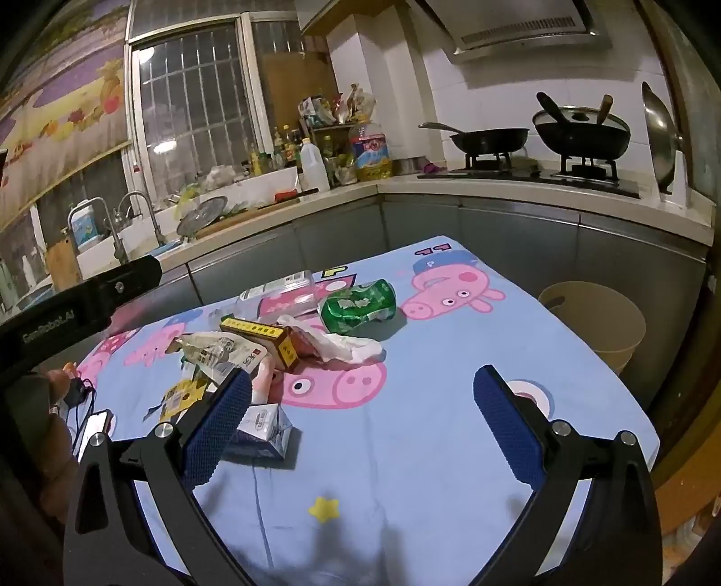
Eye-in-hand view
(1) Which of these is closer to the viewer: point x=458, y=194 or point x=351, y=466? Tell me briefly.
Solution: Point x=351, y=466, it seems.
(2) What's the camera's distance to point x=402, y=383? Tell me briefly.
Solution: Maybe 29.1 cm.
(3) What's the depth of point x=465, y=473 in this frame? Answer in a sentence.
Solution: I'd estimate 18.6 cm.
